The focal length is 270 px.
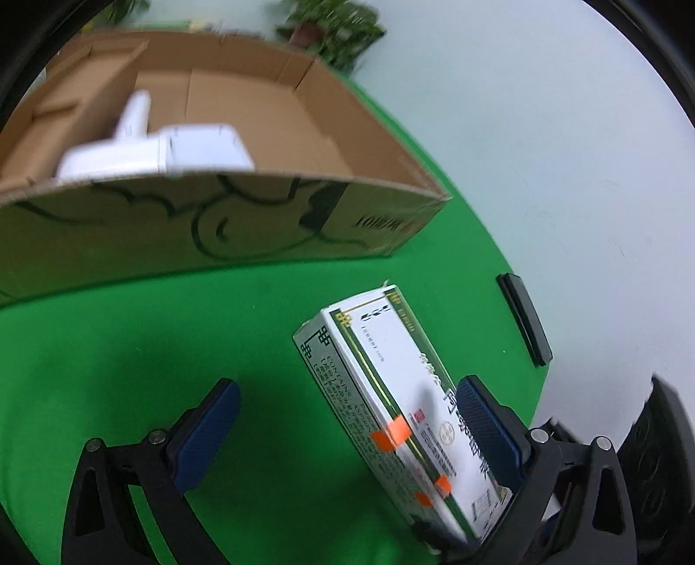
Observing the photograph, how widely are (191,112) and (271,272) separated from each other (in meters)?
0.25

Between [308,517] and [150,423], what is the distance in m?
0.12

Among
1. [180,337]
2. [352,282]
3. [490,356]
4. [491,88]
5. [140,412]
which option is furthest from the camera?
[491,88]

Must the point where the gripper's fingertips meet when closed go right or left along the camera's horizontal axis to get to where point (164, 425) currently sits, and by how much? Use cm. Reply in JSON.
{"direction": "left", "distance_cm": 11.1}

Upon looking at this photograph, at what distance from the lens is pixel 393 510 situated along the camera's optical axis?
16.0cm

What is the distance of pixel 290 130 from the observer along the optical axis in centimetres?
30.9

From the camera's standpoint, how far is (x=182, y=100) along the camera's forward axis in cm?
22.5

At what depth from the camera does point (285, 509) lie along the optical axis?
0.13 m

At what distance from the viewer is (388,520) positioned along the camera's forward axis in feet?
0.51

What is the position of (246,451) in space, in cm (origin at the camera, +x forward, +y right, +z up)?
(13.7, -6.5, -9.2)

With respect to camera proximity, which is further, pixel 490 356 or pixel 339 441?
pixel 490 356

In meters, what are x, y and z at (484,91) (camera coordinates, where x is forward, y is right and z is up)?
(0.496, 0.358, 0.568)

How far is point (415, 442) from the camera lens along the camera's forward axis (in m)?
0.14

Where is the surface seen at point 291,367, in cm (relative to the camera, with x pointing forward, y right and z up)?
(18.1, -4.3, -4.7)

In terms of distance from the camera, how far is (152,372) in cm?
12.8

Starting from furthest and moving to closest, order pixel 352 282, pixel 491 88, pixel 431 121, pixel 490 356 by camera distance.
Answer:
1. pixel 431 121
2. pixel 491 88
3. pixel 490 356
4. pixel 352 282

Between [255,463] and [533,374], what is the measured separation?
0.46 metres

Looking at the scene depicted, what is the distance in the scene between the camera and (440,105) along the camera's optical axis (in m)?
0.60

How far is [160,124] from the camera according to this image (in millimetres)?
192

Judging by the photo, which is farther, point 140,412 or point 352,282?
point 352,282

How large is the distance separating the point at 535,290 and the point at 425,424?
0.57 metres

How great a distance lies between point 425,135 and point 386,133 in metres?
0.53

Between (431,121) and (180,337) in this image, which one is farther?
(431,121)

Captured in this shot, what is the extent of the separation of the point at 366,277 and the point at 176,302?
0.18m

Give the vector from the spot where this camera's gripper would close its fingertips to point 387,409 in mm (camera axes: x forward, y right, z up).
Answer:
(13, 20, -27)

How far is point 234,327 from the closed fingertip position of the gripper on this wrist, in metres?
0.09

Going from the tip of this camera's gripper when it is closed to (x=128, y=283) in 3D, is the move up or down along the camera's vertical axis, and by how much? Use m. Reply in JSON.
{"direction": "up", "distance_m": 0.047}
